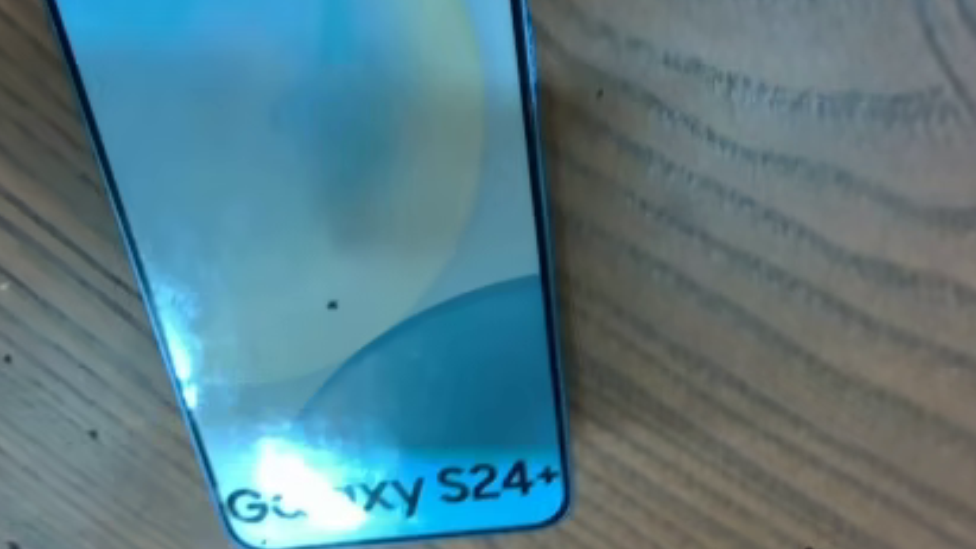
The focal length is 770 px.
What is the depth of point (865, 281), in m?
0.14
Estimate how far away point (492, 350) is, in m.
0.14
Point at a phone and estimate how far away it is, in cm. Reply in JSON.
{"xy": [300, 53], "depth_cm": 12.2}
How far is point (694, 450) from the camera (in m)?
0.16
